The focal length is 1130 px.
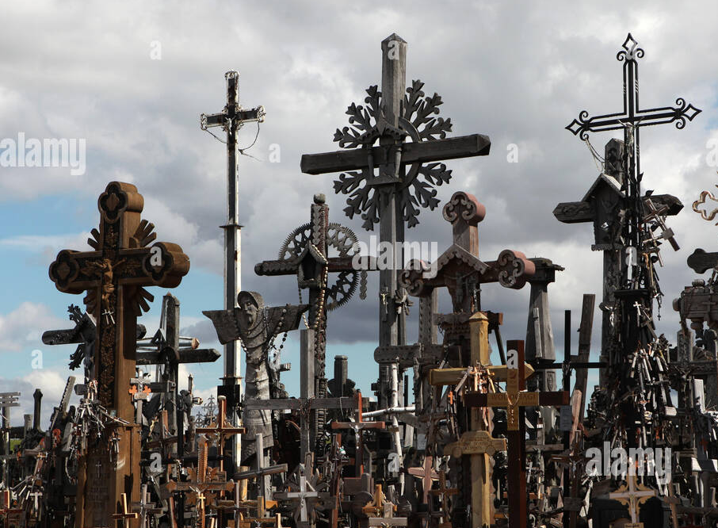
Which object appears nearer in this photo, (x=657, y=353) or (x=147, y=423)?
(x=657, y=353)

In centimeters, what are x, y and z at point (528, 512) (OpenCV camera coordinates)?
(208, 306, 1375)

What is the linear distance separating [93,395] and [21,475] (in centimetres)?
675

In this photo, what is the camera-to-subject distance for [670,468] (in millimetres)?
13790

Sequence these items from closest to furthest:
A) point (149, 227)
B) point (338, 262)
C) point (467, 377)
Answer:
point (467, 377)
point (149, 227)
point (338, 262)

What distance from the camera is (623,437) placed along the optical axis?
565 inches

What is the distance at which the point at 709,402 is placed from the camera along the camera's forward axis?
17840mm

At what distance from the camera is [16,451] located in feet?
79.4

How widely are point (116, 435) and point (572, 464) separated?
618cm

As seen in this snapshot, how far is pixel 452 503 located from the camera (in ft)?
46.9

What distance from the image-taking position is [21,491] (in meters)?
16.9

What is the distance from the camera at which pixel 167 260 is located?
15653 mm

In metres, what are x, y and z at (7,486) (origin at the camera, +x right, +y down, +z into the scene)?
(-6.22, 3.94, 20.05)

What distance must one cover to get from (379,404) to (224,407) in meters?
3.67

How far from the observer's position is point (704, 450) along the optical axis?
1383 centimetres

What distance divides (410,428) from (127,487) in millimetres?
4515

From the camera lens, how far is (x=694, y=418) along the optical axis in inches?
557

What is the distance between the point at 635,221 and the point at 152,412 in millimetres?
10125

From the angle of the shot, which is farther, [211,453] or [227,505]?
[211,453]

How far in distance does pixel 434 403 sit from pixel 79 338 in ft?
25.8

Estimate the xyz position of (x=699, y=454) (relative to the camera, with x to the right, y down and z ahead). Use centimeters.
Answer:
(424, 237, 1385)

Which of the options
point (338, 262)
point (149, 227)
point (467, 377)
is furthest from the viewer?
point (338, 262)
